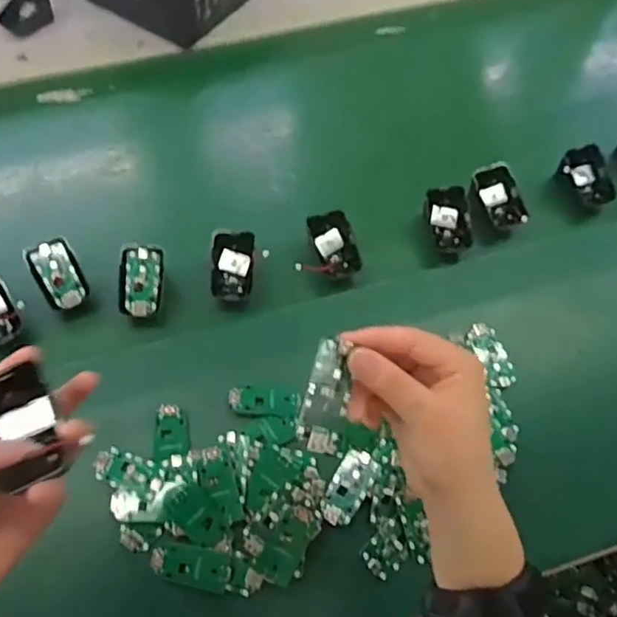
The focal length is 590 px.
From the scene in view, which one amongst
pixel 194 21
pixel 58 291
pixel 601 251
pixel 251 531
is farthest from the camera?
pixel 194 21

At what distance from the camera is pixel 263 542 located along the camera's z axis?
468mm

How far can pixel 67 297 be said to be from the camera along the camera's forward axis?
1.833 feet

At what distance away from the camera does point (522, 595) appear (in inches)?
13.97

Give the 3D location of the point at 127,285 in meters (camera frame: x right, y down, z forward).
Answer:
(-0.175, -0.021, 0.561)

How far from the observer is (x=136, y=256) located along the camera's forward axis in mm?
567

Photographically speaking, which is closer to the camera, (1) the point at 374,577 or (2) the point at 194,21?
(1) the point at 374,577

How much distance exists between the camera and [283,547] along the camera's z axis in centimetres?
46.5

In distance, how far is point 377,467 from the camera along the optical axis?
19.92 inches

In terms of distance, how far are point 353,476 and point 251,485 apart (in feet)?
0.290

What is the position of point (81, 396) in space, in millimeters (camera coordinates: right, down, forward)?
(-138, 54, 348)

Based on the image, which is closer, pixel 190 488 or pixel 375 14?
pixel 190 488

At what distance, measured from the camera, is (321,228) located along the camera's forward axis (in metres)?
0.611

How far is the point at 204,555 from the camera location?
1.514 feet

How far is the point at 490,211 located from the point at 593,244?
12.9cm

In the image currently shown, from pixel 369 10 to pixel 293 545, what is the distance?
2.317ft

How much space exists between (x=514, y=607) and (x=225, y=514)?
0.231 meters

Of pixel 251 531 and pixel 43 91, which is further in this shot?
pixel 43 91

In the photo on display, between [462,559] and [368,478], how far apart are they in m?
0.150

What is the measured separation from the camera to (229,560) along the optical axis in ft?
1.520

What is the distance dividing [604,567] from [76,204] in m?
0.808

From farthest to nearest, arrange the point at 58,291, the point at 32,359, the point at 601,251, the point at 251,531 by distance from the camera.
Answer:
the point at 601,251 → the point at 58,291 → the point at 251,531 → the point at 32,359

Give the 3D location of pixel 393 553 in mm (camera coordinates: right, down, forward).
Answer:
(70, 204, 481)
